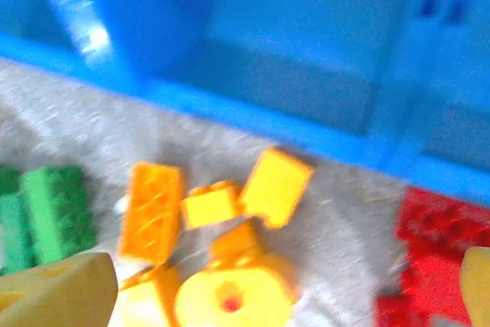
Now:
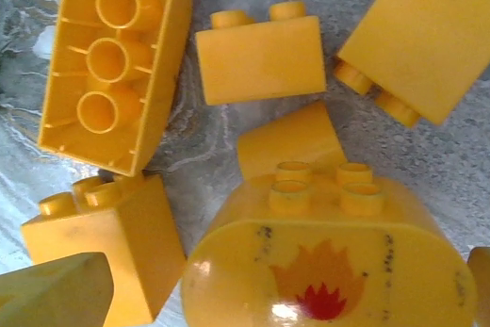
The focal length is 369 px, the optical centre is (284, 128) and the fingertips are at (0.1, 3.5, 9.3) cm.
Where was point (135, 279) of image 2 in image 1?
[163, 314]
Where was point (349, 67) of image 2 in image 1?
[247, 205]
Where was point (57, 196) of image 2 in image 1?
[128, 278]
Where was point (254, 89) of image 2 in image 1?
[208, 220]
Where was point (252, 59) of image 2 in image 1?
[206, 207]
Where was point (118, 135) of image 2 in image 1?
[154, 246]
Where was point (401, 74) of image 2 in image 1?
[266, 206]
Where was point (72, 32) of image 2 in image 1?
[134, 202]
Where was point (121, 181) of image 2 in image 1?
[156, 268]
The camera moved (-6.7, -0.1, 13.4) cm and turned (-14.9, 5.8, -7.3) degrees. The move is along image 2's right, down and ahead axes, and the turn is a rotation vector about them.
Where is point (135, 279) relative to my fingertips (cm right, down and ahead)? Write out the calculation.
Same point in image 1: (163, 314)
Lens distortion: small
Corrected for the turn = (163, 314) rotated by (14.9, -5.8, 7.3) degrees = (116, 193)
Disparity in y = 193 - 279 = -86 px
Pixels from centre = 193 - 128 = 65 px
Depth = (focal length * move down - pixels from centre * move ahead) / disparity = (369 * (-0.1) - 65 * 13.4) / (-86) = (-36.9 - 871) / (-86) = -907.9 / (-86) = 10.6 cm
Right of the camera = (x - centre x) * depth / focal length = (135 - 284) * 10.6 / 369 = -4.3 cm
Down from the camera = (y - centre y) * depth / focal length = (279 - 128) * 10.6 / 369 = 4.3 cm
From the fingertips = (right, down, depth) - fingertips = (-4.3, 4.3, 10.6) - (0.1, 3.5, 9.3) = (-4.4, 0.8, 1.3) cm
Between the fingers? maybe
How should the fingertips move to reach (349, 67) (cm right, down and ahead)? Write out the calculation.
Same point in image 1: (247, 205)
Lens distortion: small
Corrected for the turn = (247, 205) rotated by (14.9, -5.8, 7.3) degrees = (206, 101)
Disparity in x = 206 - 349 = -143 px
Pixels from centre = 206 - 284 = -78 px
Depth = (focal length * move right - pixels from centre * move ahead) / disparity = (369 * (-6.7) - (-78) * 13.4) / (-143) = (-2472.3 - (-1045.2)) / (-143) = -1427.1 / (-143) = 10.0 cm
Right of the camera = (x - centre x) * depth / focal length = (349 - 284) * 10.0 / 369 = 1.8 cm
Down from the camera = (y - centre y) * depth / focal length = (67 - 128) * 10.0 / 369 = -1.7 cm
From the fingertips = (right, down, depth) - fingertips = (1.8, -1.7, 10.0) - (0.1, 3.5, 9.3) = (1.7, -5.2, 0.7) cm
Between the fingers? no
